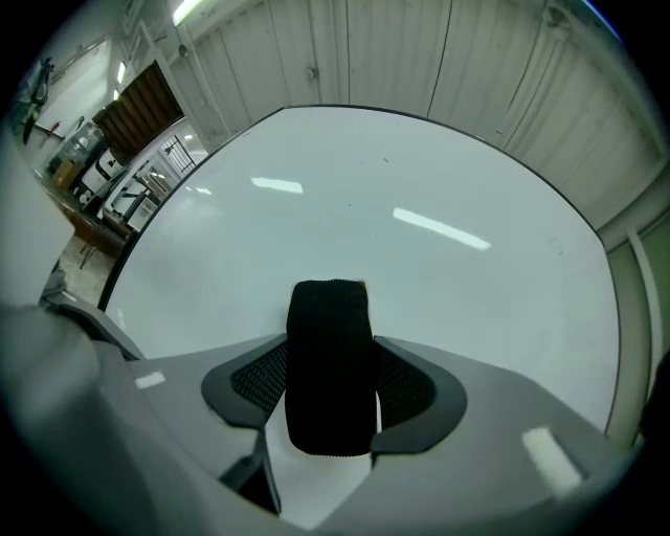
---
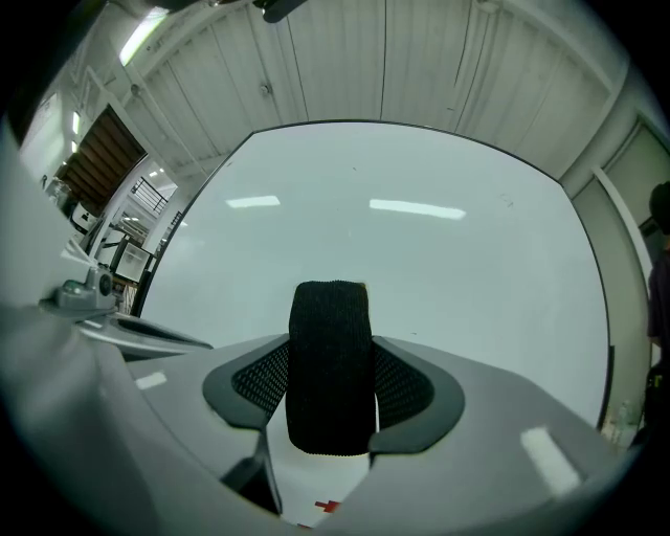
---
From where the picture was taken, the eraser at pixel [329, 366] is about eight centimetres away.
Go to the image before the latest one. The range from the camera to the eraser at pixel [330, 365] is eight centimetres.
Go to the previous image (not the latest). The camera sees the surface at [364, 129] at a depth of twenty-three centimetres.
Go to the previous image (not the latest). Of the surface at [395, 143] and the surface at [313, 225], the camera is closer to the surface at [313, 225].
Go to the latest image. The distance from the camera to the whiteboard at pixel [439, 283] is seventeen centimetres.
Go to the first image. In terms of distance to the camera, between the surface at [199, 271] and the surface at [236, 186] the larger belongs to the surface at [236, 186].
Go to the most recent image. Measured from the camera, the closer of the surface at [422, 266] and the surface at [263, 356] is the surface at [263, 356].
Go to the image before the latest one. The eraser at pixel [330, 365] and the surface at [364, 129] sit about thirty-four centimetres from each other.
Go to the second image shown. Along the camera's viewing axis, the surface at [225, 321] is nineteen centimetres out.
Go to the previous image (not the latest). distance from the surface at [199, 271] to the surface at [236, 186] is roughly thirteen centimetres
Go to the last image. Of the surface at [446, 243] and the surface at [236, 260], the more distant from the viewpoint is the surface at [236, 260].
